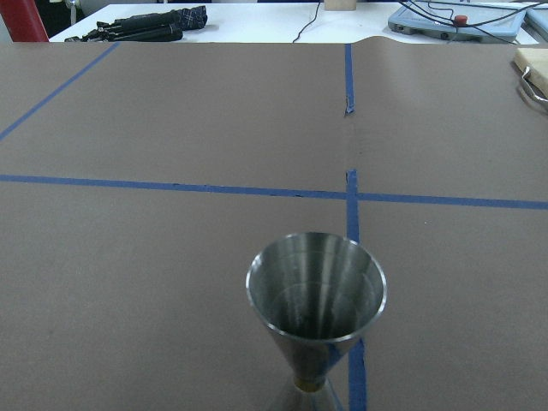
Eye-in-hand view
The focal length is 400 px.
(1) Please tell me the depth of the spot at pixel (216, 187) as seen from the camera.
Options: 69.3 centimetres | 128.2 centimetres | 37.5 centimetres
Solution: 37.5 centimetres
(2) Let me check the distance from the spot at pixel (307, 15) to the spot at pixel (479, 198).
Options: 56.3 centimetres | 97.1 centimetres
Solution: 97.1 centimetres
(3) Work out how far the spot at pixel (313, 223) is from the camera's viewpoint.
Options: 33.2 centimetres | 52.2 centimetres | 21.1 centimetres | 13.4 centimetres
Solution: 33.2 centimetres
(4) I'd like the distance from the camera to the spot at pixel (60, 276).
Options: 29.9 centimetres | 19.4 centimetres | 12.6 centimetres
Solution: 29.9 centimetres
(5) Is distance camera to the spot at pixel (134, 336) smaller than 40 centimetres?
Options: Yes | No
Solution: Yes
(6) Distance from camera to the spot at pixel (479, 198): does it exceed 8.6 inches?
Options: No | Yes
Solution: Yes
